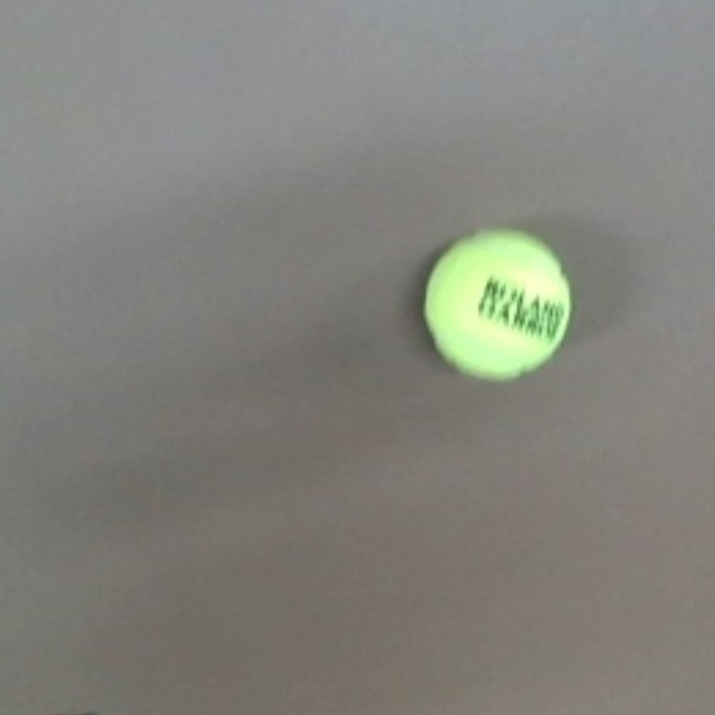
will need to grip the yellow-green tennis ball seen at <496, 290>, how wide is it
6.7 cm
